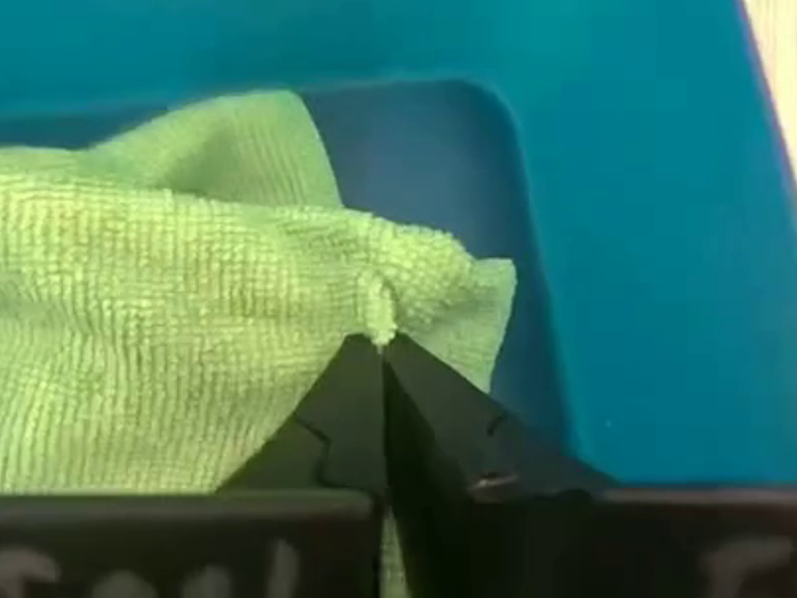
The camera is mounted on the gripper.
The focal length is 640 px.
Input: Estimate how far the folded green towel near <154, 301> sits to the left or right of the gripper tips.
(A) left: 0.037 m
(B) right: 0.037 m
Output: (A)
